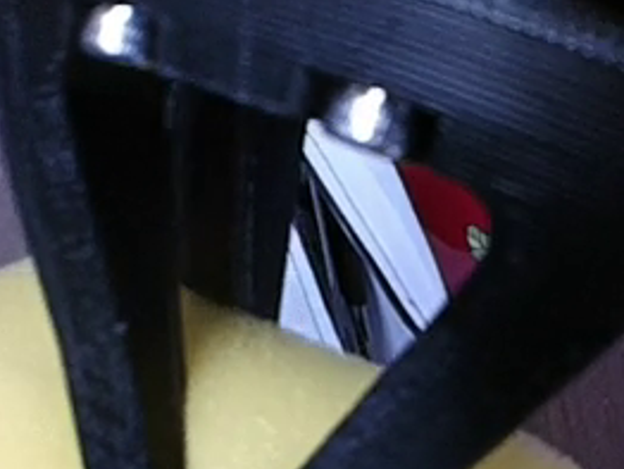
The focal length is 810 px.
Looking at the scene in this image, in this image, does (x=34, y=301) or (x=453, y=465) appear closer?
(x=453, y=465)

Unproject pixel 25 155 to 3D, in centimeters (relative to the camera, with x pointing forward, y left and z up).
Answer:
(6.6, 2.4, 0.7)

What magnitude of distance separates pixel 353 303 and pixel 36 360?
0.164 m

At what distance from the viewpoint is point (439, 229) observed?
33.6 cm

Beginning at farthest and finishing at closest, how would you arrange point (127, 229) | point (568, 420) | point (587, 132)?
point (568, 420), point (127, 229), point (587, 132)

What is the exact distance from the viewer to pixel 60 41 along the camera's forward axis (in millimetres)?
60

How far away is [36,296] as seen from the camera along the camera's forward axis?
8.7 centimetres

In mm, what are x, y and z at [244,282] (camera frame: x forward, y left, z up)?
(94, 8, -5)

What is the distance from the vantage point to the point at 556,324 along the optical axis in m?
0.049

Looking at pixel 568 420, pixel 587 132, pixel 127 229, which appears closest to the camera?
pixel 587 132

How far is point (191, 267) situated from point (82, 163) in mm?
28

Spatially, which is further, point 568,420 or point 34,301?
point 568,420

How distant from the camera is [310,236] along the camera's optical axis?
0.819 feet

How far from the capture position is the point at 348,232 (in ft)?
0.764

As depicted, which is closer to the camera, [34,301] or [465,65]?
[465,65]

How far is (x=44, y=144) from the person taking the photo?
65mm

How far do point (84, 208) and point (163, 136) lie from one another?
0.036ft

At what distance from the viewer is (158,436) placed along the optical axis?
0.075 metres

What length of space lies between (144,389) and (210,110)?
0.032 m

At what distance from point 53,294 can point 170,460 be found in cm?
2.0

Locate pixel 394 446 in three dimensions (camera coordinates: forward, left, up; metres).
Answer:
(0.059, -0.006, -0.016)

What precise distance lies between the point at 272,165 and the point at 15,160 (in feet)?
0.117

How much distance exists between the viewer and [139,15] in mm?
60
